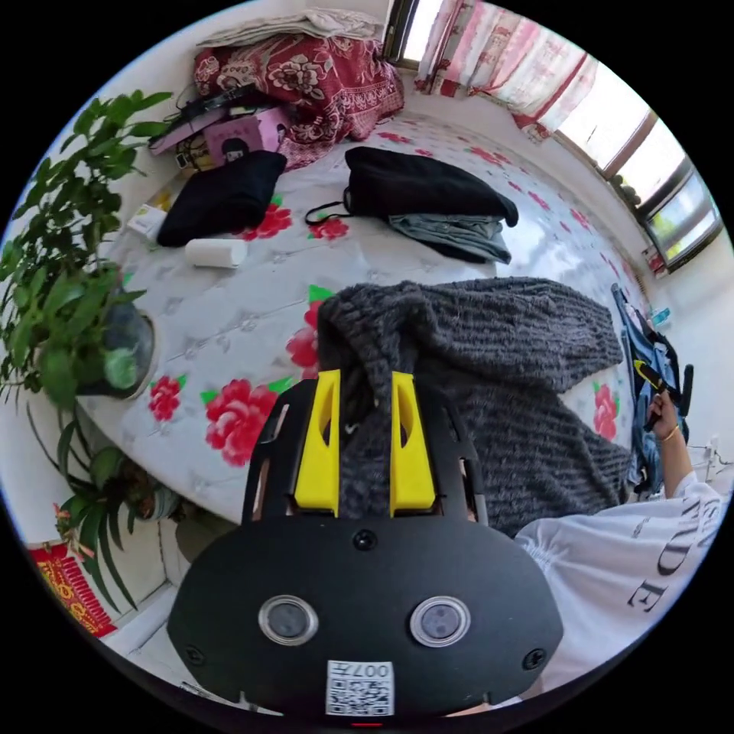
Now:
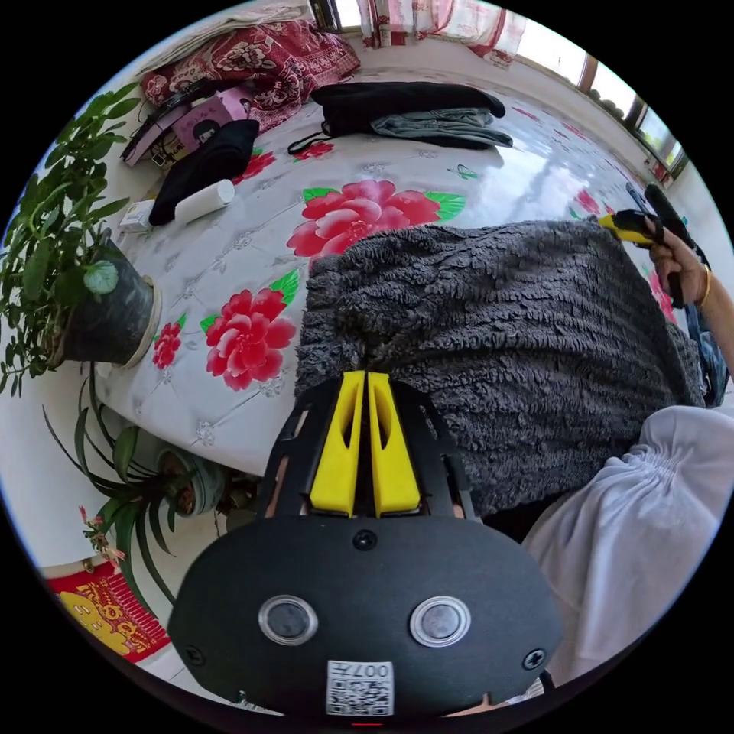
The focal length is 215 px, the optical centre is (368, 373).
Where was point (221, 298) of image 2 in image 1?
[222, 378]
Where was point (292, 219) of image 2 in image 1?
[294, 319]
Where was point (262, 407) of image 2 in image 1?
hidden
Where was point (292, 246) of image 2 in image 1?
[290, 351]
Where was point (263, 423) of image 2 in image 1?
hidden
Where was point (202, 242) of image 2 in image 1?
[206, 301]
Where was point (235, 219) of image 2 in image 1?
[242, 290]
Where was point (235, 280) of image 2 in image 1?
[237, 364]
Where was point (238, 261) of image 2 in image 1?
[241, 345]
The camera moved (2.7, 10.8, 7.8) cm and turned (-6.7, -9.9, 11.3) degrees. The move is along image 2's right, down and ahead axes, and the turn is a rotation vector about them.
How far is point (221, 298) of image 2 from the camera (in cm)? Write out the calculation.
In image 1: (222, 378)
Lens distortion: too large to triangulate
Depth by eye ≈ 23.2 cm
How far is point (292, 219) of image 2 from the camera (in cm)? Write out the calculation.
In image 1: (294, 319)
Lens distortion: too large to triangulate
Depth by eye ≈ 23.7 cm
